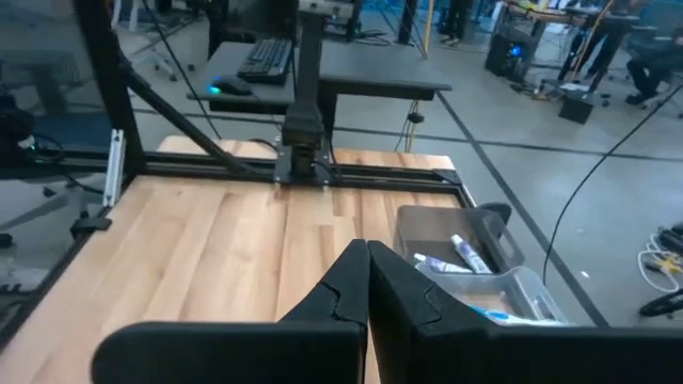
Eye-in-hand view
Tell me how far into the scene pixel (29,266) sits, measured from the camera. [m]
Looks like 1.45 m.
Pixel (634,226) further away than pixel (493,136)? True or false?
False.
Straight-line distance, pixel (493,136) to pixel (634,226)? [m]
It's about 1.30 m.
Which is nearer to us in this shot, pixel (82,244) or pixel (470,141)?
That's pixel (82,244).
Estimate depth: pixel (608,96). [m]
About 4.18 m.
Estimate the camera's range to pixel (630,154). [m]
Close to 3.19 m.
